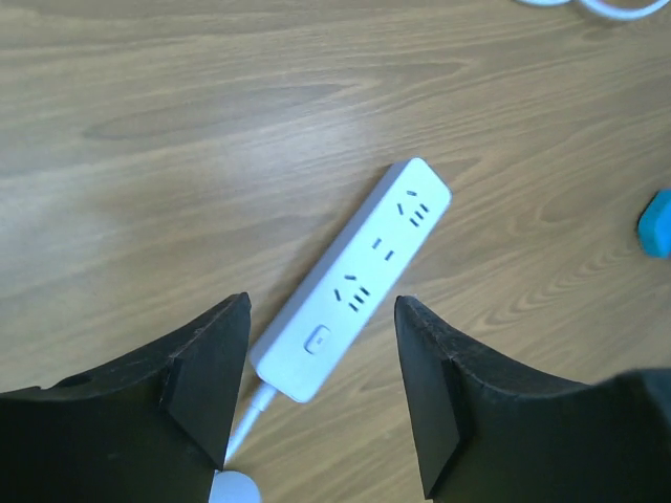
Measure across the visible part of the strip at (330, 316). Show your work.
Actual span ≈ 4.8 cm
Opposite edges: (296, 290), (356, 335)
Span in pixels = sqrt((356 - 296)^2 + (335 - 290)^2) = 75 px
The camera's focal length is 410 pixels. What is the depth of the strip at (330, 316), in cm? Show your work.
Distance from the camera = focal length * actual span / span in pixels = 410 * 4.8 / 75 = 26.2 cm
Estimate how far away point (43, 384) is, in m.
0.21
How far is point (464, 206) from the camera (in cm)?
32.6
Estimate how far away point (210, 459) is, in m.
0.10
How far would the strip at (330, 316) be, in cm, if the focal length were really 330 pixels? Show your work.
Distance from the camera = focal length * actual span / span in pixels = 330 * 4.8 / 75 = 21.1 cm
